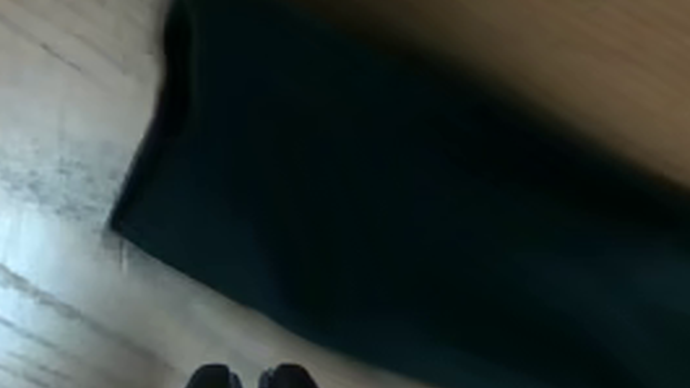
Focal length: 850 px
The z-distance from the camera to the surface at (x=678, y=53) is 11.8 in.
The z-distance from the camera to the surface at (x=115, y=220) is 10.9 in.
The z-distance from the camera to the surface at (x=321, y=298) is 11.7 in.
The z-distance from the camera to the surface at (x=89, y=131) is 10.6 in.
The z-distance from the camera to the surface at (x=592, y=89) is 11.7 in.
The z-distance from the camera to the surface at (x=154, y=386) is 11.7 in.
